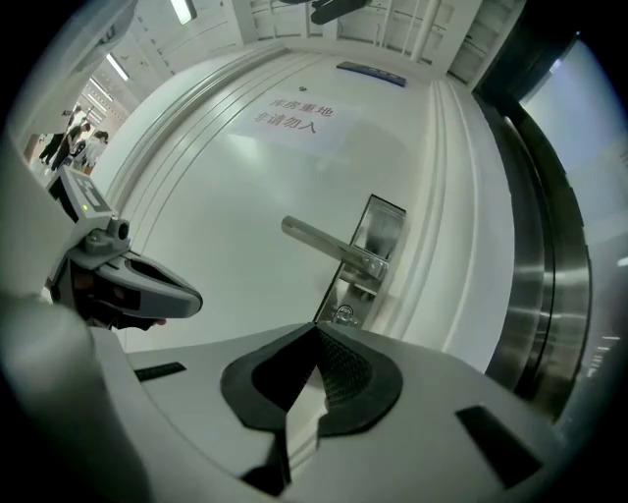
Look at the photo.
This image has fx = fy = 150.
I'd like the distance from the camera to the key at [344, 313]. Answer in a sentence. Measured from the camera, the key at [344, 313] is 20.2 centimeters away.
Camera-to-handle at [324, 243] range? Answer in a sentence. The camera sees the handle at [324, 243] at a depth of 16.5 centimeters.
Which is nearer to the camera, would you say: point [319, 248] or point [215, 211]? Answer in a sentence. In the depth comparison of point [319, 248] and point [215, 211], the closer one is point [319, 248].
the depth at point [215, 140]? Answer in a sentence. Along the camera's viewing axis, point [215, 140] is 28.5 centimeters out.
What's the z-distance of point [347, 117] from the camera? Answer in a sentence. Point [347, 117] sits 28.4 centimeters from the camera.
